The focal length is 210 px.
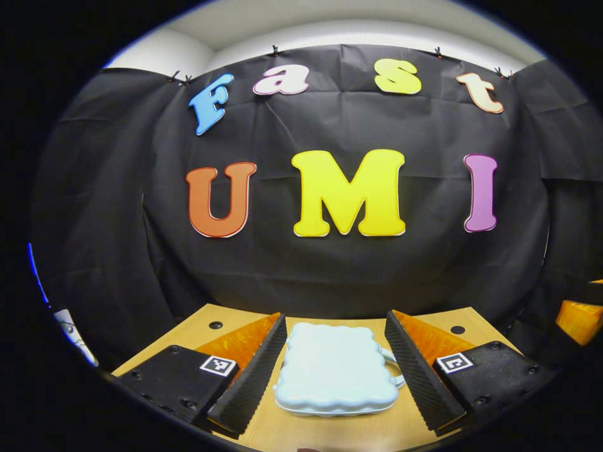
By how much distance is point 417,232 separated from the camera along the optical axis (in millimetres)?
516

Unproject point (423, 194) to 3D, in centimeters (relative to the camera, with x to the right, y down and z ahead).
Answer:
(35.0, -10.6, 50.3)

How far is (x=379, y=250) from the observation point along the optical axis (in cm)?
55.0

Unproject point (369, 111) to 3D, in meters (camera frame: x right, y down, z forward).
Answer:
(0.200, -0.422, 0.525)

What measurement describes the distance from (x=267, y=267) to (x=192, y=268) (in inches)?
13.42

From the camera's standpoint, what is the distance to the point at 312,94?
56.1 centimetres

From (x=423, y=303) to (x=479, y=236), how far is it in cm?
32.4

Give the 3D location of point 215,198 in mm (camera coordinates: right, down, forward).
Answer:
(-312, -109, 671)

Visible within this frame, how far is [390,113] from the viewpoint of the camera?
51.0 centimetres

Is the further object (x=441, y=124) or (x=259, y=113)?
(x=259, y=113)

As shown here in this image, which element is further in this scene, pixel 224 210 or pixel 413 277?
pixel 224 210

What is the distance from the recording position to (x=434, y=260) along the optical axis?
0.511 m

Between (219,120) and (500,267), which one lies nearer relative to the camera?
(500,267)

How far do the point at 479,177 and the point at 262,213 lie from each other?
28.43 inches

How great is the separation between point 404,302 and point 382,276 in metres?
0.150

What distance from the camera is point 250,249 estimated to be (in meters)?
0.655

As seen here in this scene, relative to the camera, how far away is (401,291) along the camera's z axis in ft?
1.814

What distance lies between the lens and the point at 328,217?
57.8 centimetres

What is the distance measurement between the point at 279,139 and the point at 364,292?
62.2 centimetres

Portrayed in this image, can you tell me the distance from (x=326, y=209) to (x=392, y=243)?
0.225 meters

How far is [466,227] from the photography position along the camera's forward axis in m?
0.467
